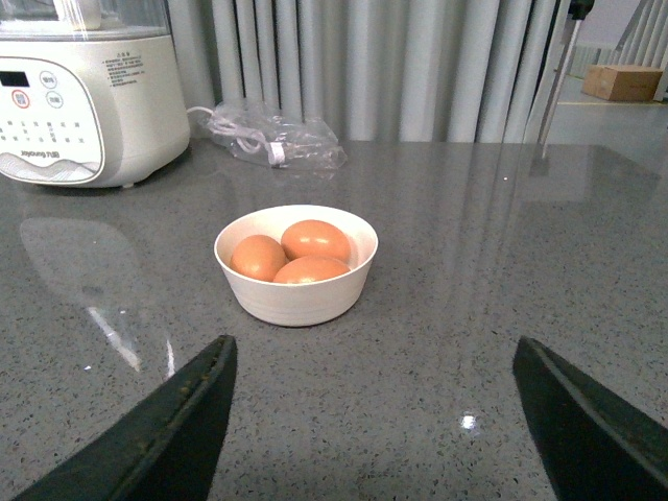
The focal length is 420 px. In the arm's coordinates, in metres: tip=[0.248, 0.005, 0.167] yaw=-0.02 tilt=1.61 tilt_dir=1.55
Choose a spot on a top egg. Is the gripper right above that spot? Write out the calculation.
Top egg: pixel (311, 237)
Where the gripper would land: below the image
Error right in the image: about -0.028 m
Error up in the image: about 0.215 m
Image right, in the arm's axes = (cos(yaw), sin(yaw)) = (cos(-0.02), sin(-0.02)) = (1.000, -0.020)
Image up, in the arm's axes = (-sin(yaw), cos(yaw)) = (0.020, 1.000)
Move = error right * image right + error up * image up = -0.028 * (1.000, -0.020) + 0.215 * (0.020, 1.000) = (-0.024, 0.216) m
New position = tip + move = (0.248, 0.005) + (-0.024, 0.216) = (0.224, 0.221) m
Distance to move = sqrt((-0.024)^2 + 0.216^2) = 0.217 m
Lined up (within 0.02 m)? 0.217 >= 0.02, so no
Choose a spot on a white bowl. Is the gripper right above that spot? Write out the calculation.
White bowl: pixel (293, 305)
Where the gripper would land: below the image
Error right in the image: about -0.037 m
Error up in the image: about 0.145 m
Image right, in the arm's axes = (cos(yaw), sin(yaw)) = (cos(-0.02), sin(-0.02)) = (1.000, -0.020)
Image up, in the arm's axes = (-sin(yaw), cos(yaw)) = (0.020, 1.000)
Move = error right * image right + error up * image up = -0.037 * (1.000, -0.020) + 0.145 * (0.020, 1.000) = (-0.034, 0.146) m
New position = tip + move = (0.248, 0.005) + (-0.034, 0.146) = (0.214, 0.151) m
Distance to move = sqrt((-0.034)^2 + 0.146^2) = 0.150 m
Lined up (within 0.02 m)? 0.150 >= 0.02, so no
